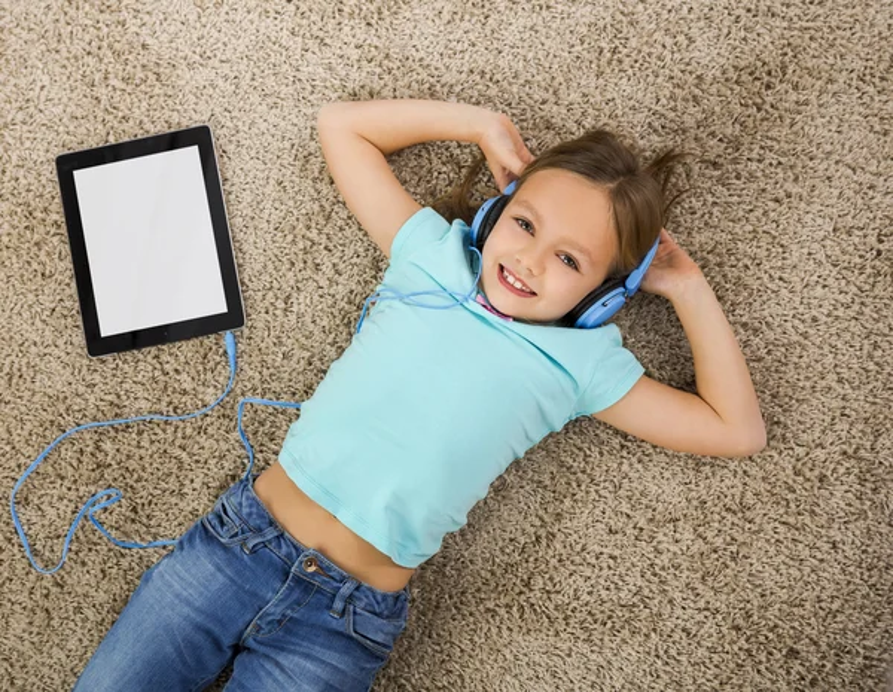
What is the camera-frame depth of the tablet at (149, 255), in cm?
103.2
